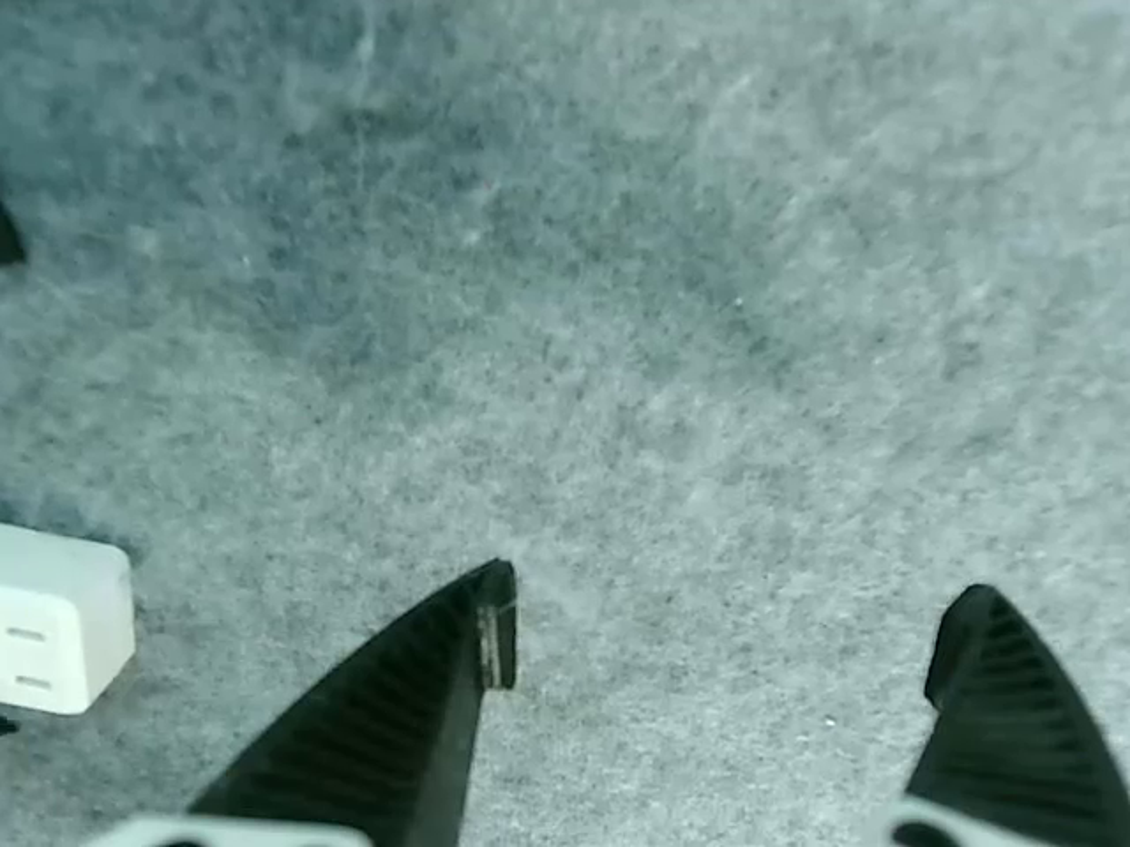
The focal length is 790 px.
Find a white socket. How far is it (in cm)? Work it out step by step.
Pixel: (62, 618)
Edge pixels: (67, 537), (67, 715)
Size in pixels = 715 - 537 = 178 px
Actual size ≈ 3.4 cm
Depth = focal length * actual size / size in pixels = 790 * 3.4 / 178 = 15.1 cm
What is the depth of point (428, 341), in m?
0.140
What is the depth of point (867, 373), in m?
0.143
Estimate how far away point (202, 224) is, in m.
0.132
